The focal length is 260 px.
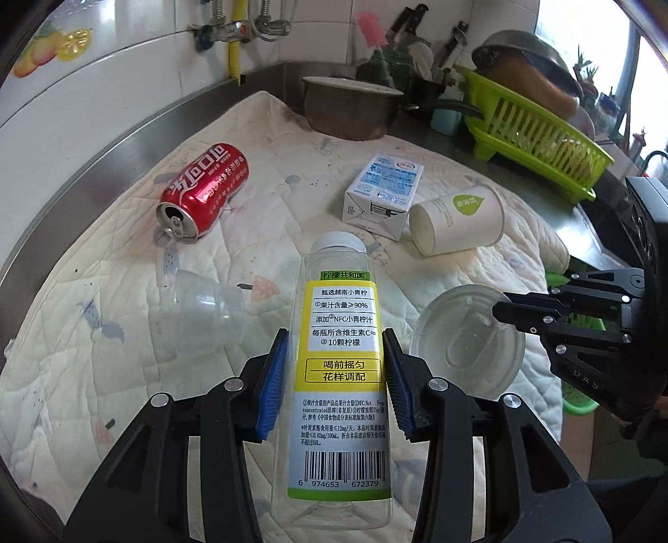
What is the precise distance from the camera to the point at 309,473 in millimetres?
66

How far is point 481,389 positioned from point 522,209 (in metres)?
0.330

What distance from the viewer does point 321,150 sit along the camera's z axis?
0.374 metres

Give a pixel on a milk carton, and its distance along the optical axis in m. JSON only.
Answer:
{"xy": [382, 194], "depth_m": 0.242}

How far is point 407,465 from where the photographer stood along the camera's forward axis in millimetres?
138

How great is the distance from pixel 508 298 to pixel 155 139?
0.395 metres

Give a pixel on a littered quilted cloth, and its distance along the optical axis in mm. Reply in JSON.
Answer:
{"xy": [125, 326], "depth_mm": 176}

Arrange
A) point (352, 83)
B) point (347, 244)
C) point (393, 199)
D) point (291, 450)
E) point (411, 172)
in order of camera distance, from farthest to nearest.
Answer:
1. point (352, 83)
2. point (411, 172)
3. point (393, 199)
4. point (347, 244)
5. point (291, 450)

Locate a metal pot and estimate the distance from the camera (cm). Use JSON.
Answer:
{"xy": [351, 109], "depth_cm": 35.9}

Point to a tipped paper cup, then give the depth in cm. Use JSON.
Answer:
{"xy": [457, 224], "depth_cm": 21.4}

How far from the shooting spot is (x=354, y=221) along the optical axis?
0.268 metres

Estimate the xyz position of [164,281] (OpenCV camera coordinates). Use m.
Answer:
(-0.167, 0.011, 0.210)

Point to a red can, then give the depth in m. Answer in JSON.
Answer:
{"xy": [205, 192], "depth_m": 0.213}

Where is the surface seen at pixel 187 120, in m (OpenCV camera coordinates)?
(-0.203, -0.204, 0.264)

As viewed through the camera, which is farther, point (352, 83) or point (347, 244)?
point (352, 83)

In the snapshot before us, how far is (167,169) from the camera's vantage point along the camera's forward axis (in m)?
0.255

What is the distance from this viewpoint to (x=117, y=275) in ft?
0.660

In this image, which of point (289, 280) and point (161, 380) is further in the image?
point (289, 280)

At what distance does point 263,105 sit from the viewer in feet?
1.334

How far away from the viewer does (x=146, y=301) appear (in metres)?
0.194

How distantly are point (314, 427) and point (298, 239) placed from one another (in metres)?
0.199

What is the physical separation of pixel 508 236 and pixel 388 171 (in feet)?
0.611

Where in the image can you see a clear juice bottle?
(338, 368)
